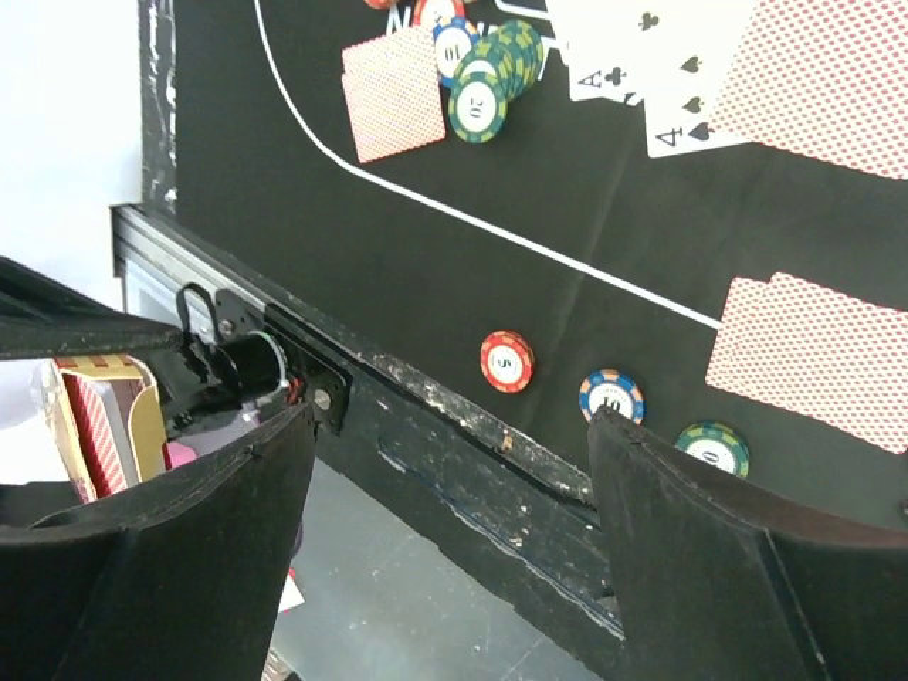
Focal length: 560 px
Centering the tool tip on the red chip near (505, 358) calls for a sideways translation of 36 millimeters right.
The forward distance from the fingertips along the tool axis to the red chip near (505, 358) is 159 millimeters.
